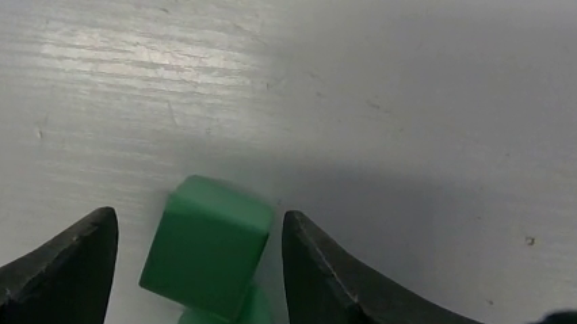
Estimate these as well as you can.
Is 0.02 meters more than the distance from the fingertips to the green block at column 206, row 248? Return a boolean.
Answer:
True
